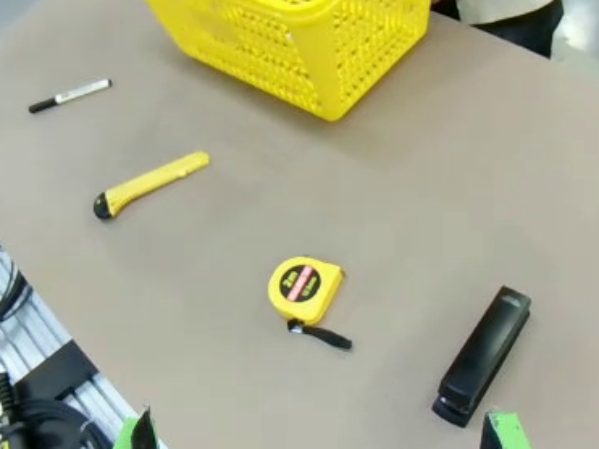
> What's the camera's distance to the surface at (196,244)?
60.4 centimeters
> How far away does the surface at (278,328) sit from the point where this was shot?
53.3 centimeters
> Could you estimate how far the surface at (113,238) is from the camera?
63.6 centimeters
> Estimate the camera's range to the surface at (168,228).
62.5 centimeters
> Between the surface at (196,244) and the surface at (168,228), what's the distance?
4.3 centimeters
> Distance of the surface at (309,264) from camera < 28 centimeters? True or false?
false
